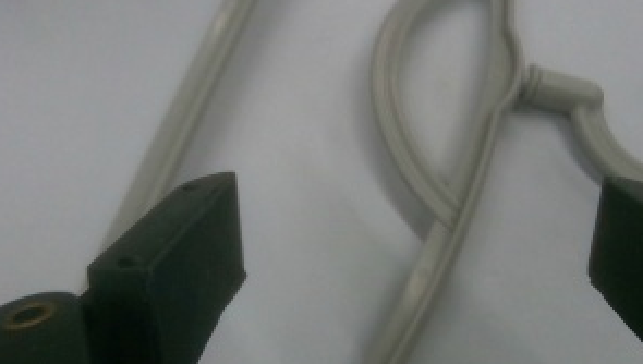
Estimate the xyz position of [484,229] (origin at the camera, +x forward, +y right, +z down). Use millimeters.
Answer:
(146, 52, 15)

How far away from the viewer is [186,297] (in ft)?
0.25

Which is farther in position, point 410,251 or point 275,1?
point 275,1

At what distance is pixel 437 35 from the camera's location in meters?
0.18

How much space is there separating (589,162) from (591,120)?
0.56 inches

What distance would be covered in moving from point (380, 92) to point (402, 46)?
0.097ft

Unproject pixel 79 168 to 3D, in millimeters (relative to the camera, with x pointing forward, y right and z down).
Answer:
(163, -78, -4)

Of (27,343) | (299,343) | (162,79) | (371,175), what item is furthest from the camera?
(162,79)

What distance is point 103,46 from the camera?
185 millimetres

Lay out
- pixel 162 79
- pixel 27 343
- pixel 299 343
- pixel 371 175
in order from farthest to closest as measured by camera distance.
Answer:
pixel 162 79, pixel 371 175, pixel 299 343, pixel 27 343

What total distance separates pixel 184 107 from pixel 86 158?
0.04 meters

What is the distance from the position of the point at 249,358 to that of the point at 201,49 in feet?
0.37

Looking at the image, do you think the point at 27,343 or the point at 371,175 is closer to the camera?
the point at 27,343

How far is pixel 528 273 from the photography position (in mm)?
139

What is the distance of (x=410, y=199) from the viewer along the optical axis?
0.498 ft

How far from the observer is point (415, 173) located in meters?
0.15

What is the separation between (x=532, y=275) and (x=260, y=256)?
83 mm

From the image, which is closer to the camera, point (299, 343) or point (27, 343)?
point (27, 343)

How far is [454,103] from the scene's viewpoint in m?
0.17

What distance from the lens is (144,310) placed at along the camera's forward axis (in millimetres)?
68

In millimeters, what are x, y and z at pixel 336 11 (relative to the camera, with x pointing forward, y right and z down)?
(188, 6, -68)

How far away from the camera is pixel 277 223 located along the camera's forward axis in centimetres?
15.1

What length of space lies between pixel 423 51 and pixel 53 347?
0.506 ft
